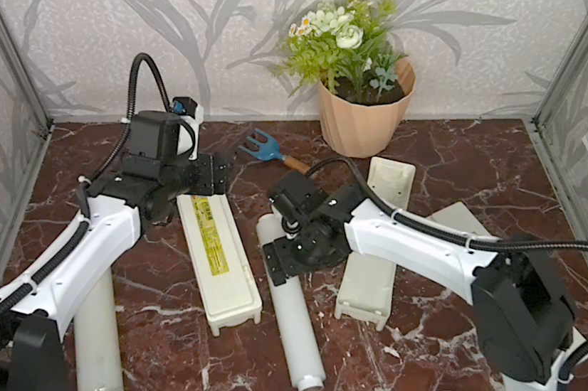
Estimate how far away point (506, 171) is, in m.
1.135
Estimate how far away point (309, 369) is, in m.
0.832
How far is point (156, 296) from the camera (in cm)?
95.2
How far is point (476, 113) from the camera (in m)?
1.270
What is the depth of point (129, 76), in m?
0.673
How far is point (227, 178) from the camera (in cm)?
79.4
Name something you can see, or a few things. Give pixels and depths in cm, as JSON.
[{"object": "potted green plant", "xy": [346, 49], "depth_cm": 93.3}]
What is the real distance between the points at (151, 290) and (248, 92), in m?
0.505
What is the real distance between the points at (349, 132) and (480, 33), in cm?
35.3
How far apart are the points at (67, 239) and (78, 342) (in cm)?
38.8
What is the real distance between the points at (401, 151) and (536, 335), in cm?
69.5
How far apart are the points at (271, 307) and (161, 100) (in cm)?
40.6
